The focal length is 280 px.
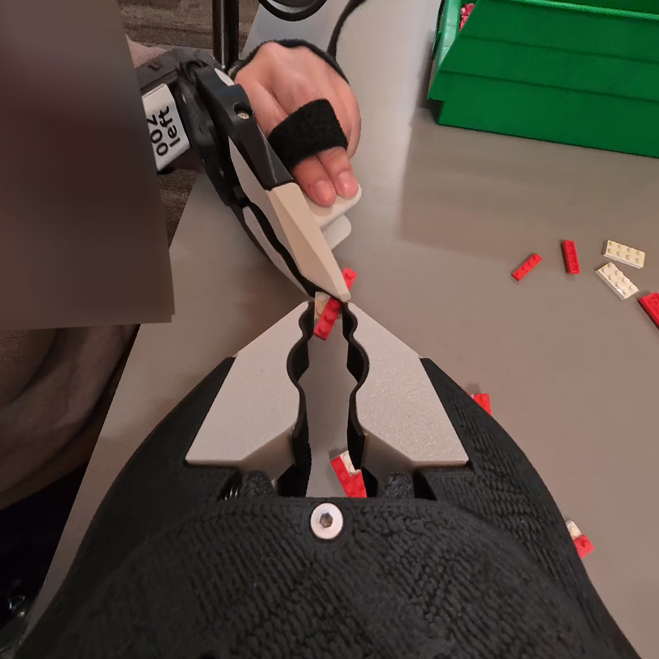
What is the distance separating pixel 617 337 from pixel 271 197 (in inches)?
11.56

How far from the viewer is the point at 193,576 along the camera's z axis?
4.4 centimetres

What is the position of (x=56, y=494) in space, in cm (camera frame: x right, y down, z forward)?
(-26.7, 16.2, 27.1)

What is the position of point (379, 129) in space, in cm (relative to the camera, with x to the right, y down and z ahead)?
(5.3, -21.4, 29.6)

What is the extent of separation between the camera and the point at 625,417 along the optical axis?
0.21m

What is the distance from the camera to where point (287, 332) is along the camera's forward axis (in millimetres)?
109

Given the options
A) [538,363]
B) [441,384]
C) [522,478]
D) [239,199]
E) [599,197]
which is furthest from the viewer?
[599,197]

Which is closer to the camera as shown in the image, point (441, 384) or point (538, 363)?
point (441, 384)

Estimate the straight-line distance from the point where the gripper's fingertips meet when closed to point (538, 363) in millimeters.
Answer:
188

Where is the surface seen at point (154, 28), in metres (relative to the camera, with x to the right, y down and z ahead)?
(-0.913, -1.573, 1.444)

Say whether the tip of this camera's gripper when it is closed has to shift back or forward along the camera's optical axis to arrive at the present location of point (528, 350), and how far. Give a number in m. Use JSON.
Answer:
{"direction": "forward", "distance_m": 0.074}

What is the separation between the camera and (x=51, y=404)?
0.23 metres

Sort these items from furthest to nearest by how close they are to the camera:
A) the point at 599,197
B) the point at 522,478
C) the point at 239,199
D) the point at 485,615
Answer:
the point at 599,197 → the point at 239,199 → the point at 522,478 → the point at 485,615

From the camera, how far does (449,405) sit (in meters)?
0.08

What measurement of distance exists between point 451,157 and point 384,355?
0.28 metres

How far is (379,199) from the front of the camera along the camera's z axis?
0.27 metres

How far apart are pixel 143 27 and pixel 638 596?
246.1 cm

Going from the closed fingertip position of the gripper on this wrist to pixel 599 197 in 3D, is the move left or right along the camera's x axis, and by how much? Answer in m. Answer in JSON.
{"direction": "right", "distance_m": 0.265}

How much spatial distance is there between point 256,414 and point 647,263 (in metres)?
0.36

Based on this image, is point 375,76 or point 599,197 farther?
point 375,76

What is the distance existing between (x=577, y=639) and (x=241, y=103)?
19.2cm

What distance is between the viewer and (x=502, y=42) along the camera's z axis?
0.22 metres

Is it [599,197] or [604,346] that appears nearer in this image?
[604,346]

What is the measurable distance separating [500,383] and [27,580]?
0.48 m

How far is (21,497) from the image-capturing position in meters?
0.25

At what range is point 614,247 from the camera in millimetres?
250

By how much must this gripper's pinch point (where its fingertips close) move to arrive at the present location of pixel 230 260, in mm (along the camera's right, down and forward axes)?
(-89, -49, 97)
